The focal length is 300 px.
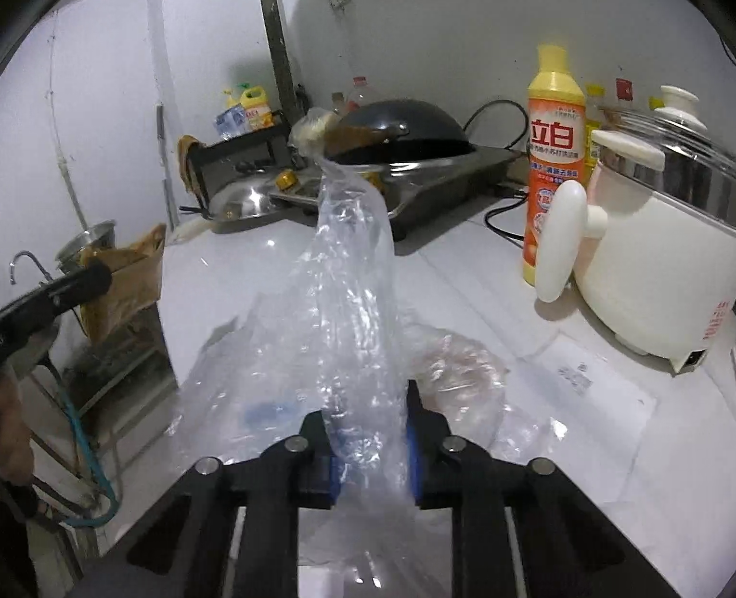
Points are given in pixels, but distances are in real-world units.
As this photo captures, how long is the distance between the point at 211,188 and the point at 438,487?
3.494 ft

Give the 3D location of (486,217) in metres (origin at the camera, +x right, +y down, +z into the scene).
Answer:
(0.178, -0.124, 0.411)

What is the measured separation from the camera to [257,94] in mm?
818

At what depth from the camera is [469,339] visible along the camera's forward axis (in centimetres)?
22.7

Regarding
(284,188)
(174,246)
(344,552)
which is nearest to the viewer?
(344,552)

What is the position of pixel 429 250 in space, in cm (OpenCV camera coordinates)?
(7.7, -6.1, 36.1)

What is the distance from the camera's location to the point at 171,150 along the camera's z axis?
3.531 ft

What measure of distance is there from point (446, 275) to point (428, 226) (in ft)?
0.436

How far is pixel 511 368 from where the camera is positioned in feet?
0.654

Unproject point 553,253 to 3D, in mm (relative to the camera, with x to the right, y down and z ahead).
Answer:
(141, -36, 192)

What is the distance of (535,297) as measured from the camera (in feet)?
0.850

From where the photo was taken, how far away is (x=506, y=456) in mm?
146

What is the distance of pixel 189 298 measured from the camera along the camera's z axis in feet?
1.229

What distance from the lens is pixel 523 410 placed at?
0.169 metres

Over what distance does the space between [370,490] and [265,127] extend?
109.7cm

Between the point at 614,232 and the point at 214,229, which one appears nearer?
the point at 614,232

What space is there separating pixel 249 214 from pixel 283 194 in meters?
0.139

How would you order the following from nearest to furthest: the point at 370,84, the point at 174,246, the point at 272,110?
the point at 174,246, the point at 370,84, the point at 272,110

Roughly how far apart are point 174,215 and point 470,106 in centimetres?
137.6

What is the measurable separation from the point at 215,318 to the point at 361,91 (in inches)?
27.18

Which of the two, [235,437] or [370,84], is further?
[370,84]

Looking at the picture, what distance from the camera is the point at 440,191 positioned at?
359 mm

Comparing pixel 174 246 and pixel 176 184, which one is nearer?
pixel 174 246
